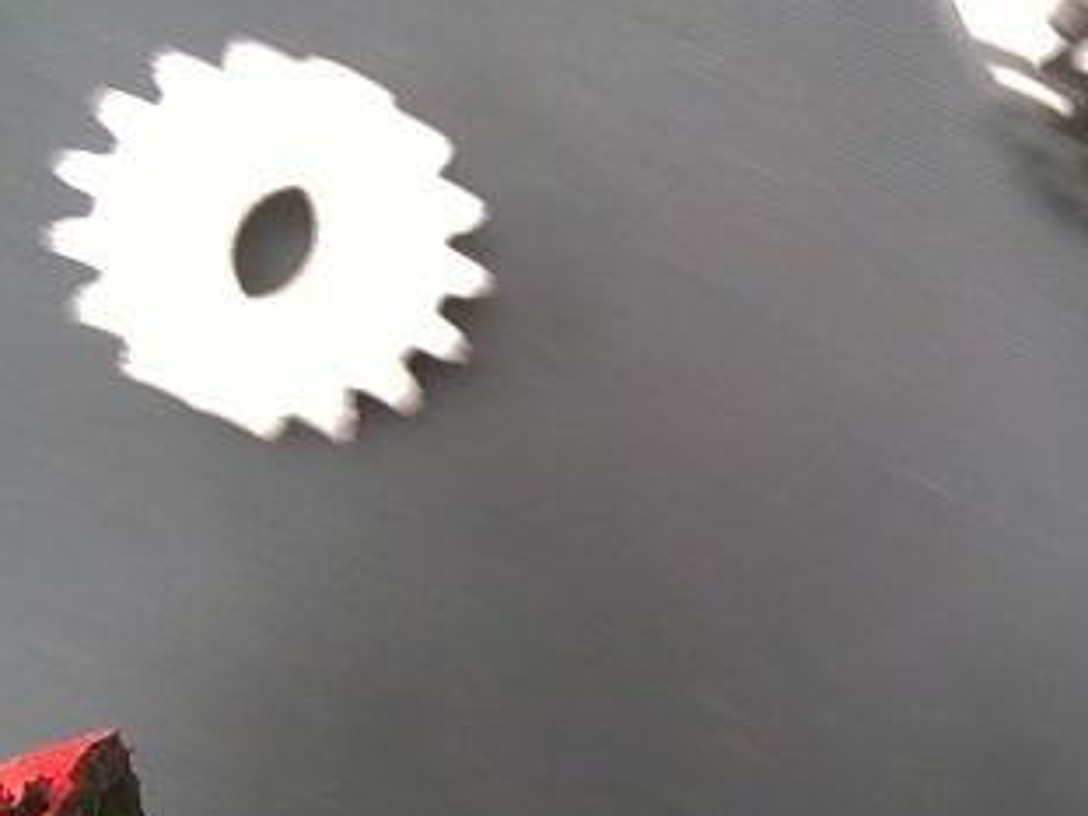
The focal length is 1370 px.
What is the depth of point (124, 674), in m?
0.179
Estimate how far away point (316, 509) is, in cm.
18.3
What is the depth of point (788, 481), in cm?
19.6
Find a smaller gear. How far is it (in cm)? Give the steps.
Location: (253, 124)
Endpoints: (190, 402), (352, 76)
Size in the image = √((352 - 190)² + (402 - 76)²) = 364 px
Actual size ≈ 4.2 cm
Distance = focal length × actual size / size in the image = 1370 × 4.2 / 364 = 15.8 cm
